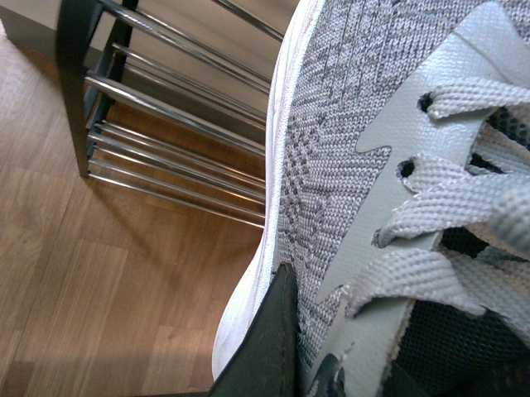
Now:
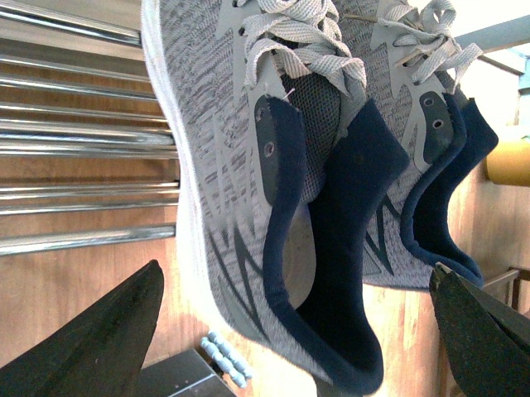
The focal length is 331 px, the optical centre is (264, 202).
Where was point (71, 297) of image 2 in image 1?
[175, 302]
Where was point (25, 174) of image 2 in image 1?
[179, 192]
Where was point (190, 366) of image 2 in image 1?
out of view
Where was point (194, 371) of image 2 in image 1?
out of view
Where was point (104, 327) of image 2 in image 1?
on the gripper
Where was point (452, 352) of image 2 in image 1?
on the gripper
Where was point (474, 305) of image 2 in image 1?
on the gripper
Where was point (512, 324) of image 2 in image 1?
on the gripper
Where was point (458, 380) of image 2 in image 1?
on the gripper
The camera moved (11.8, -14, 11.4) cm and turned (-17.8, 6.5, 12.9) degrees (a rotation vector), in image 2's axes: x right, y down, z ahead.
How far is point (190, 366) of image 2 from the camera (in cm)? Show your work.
In image 1: out of view, so can't triangulate
Depth by eye ≈ 70.0 cm
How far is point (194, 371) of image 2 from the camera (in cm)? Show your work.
In image 1: out of view, so can't triangulate
Depth by eye ≈ 68.5 cm
